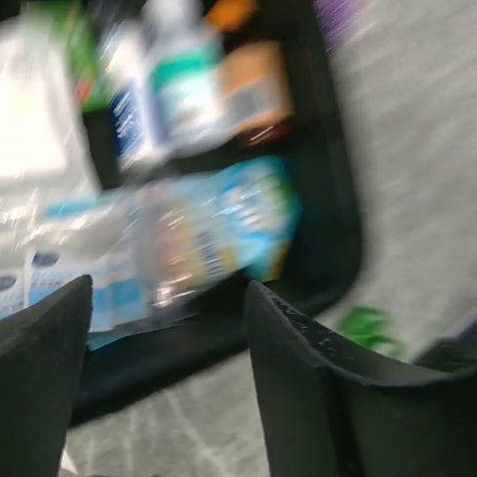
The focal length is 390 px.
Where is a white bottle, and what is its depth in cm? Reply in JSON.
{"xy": [188, 47], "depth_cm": 23.7}
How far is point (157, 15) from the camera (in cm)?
24.4
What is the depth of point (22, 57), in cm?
21.1
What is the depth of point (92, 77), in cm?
23.8
